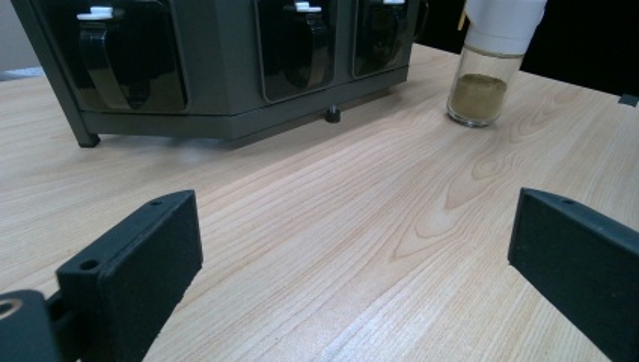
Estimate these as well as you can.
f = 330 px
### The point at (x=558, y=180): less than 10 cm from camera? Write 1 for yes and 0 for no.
0

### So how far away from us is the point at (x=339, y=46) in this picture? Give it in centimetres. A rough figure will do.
35 cm.

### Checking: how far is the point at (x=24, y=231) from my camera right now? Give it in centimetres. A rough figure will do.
22 cm.

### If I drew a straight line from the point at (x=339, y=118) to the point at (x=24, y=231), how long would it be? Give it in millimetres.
307 mm.

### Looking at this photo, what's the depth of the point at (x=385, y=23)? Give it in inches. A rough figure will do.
15 in.

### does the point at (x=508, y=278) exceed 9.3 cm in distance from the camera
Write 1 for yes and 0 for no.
1

